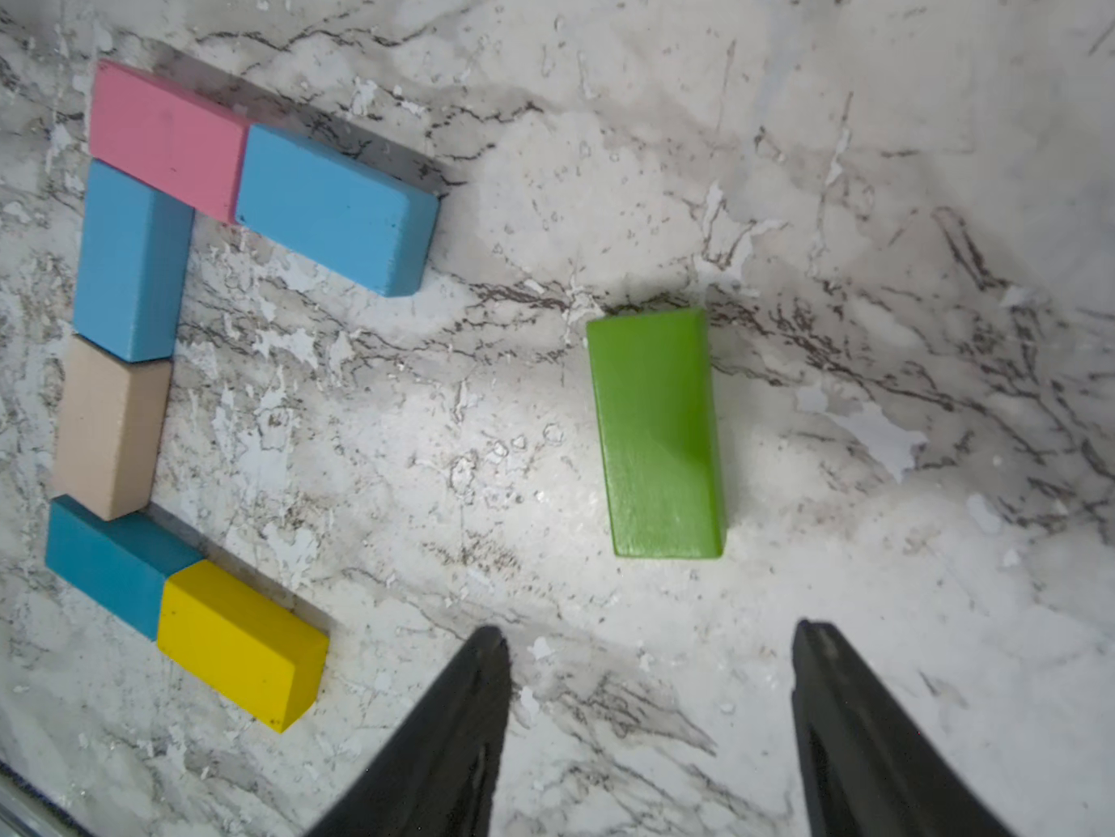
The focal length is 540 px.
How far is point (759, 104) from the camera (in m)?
0.14
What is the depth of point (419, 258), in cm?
16.0
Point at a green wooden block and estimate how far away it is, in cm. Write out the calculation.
Location: (659, 431)
Edges: (644, 313), (669, 559)
Size in pixels = √((669 - 644)² + (559 - 313)²) = 247 px
Physical size ≈ 6.0 cm
Depth = focal length × physical size / size in pixels = 540 × 6.0 / 247 = 13.1 cm
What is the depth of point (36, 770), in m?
0.26
